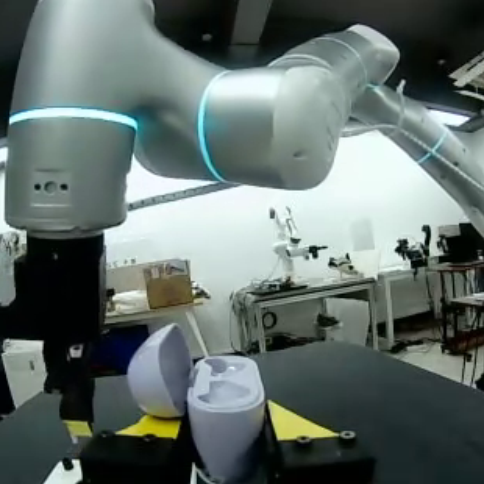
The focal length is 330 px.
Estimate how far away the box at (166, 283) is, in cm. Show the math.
Actual size ≈ 34.7 cm
Edges: (145, 286), (190, 280)
Apparent size = sqrt((190 - 145)^2 + (286 - 280)^2) = 45 px
Distance = focal length * actual size / apparent size = 330 * 34.7 / 45 = 254.5 cm
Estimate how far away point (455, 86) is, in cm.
245.7
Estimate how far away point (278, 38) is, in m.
2.653
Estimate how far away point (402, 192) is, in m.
3.338
